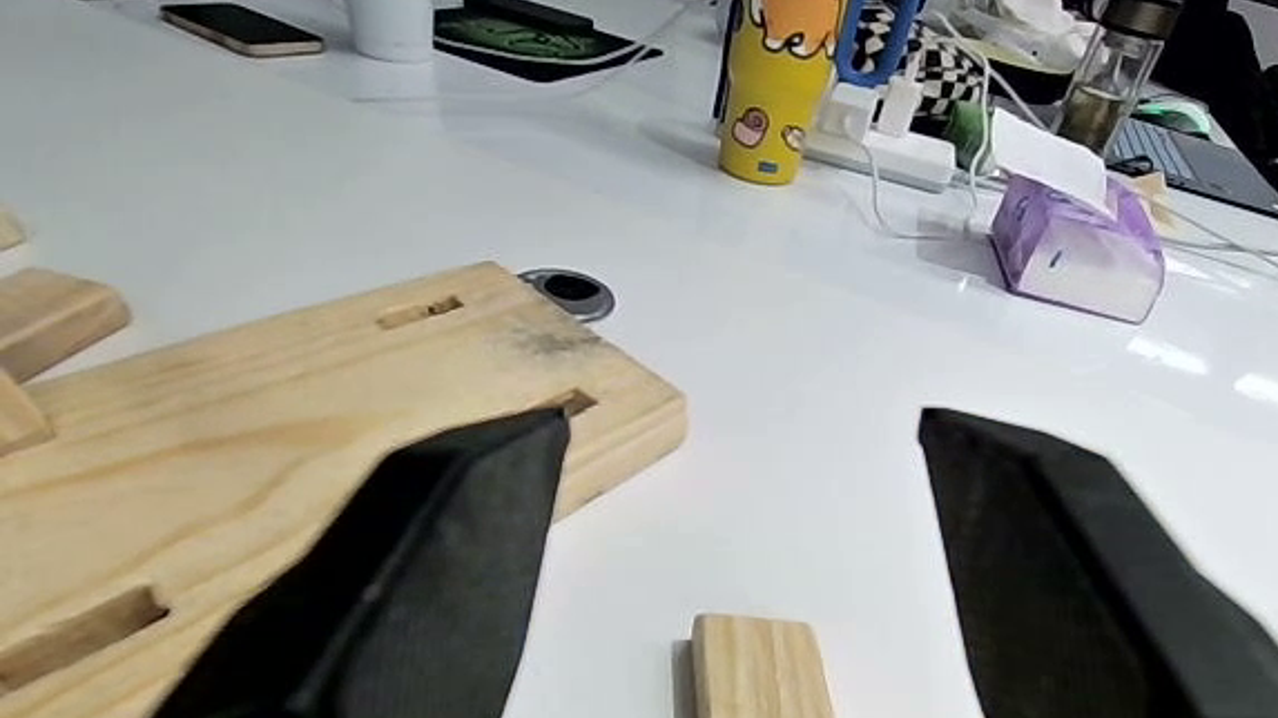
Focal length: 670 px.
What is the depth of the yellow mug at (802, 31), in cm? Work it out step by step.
True size ≈ 13.5 cm
Edge pixels: (730, 16), (902, 54)
Apparent size = √((902 − 730)² + (54 − 16)²) = 176 px
Depth = focal length × true size / apparent size = 670 × 13.5 / 176 = 51.4 cm
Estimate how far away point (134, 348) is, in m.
0.268
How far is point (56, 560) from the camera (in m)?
0.171
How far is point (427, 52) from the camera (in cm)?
65.7
